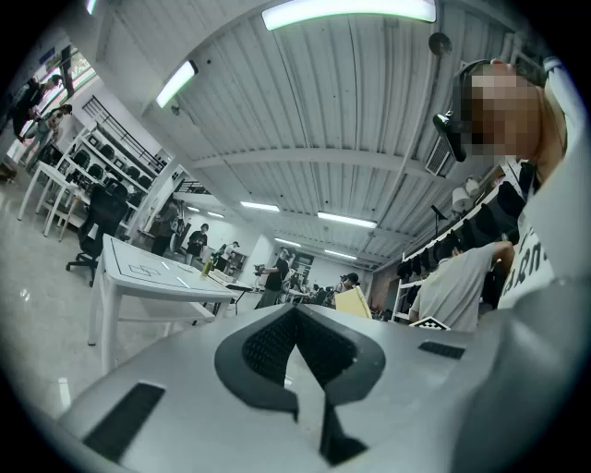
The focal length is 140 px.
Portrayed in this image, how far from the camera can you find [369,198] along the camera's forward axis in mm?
2501

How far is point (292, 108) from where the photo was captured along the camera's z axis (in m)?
1.45

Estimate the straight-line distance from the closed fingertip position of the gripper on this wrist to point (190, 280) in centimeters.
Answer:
93.9

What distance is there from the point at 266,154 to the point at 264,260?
3736 millimetres

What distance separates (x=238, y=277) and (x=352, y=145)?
472.7 cm

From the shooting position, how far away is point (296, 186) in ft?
9.74

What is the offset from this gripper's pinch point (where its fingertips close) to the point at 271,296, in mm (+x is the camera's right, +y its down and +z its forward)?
(-426, 1014, 2246)

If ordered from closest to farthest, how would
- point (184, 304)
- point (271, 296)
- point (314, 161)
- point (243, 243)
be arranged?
point (184, 304), point (314, 161), point (271, 296), point (243, 243)

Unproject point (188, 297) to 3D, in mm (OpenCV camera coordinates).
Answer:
(-544, 309, 575)

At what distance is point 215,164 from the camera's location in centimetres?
273.5

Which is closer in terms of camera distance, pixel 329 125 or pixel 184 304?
pixel 184 304

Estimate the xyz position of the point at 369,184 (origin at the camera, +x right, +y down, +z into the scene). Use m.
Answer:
(1.316, -0.926, 2.200)

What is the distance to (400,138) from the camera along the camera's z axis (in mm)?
1279

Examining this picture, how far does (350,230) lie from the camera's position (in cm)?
382.4

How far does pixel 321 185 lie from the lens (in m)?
2.68

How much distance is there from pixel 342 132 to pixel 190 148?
11.494ft

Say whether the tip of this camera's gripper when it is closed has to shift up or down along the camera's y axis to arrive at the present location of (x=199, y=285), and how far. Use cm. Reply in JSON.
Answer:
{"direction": "down", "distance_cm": 24.7}

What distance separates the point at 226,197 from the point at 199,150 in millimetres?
1978

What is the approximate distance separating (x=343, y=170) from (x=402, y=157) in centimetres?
93.4

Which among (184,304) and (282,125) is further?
(282,125)

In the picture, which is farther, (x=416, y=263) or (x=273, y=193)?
(x=273, y=193)

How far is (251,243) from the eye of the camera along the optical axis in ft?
15.61

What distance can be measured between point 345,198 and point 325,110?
5.778 feet

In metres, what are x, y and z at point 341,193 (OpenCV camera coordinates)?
(0.944, -0.889, 2.714)

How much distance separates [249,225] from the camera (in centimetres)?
502.6

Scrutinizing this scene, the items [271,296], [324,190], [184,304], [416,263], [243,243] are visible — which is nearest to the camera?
[184,304]

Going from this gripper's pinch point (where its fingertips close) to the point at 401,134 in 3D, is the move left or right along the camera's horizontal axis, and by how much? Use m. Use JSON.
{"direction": "right", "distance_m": 1.296}
